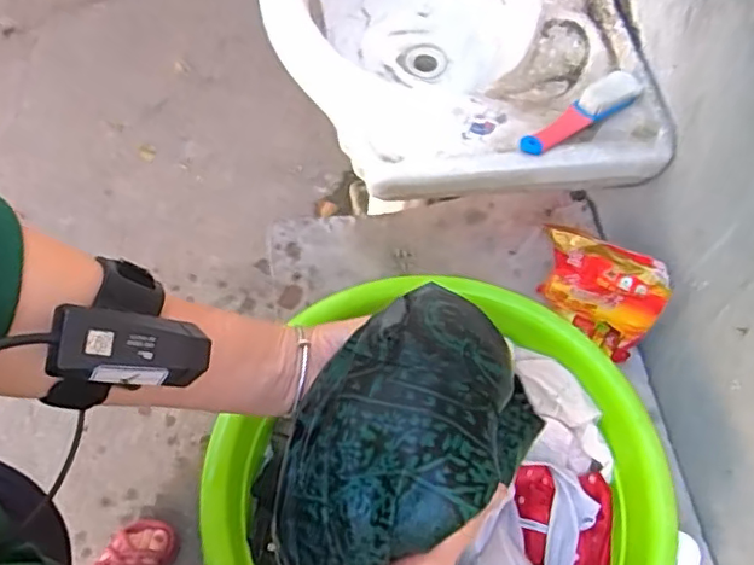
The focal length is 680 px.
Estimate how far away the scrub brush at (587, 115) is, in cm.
71.5
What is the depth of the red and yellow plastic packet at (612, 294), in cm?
79.5
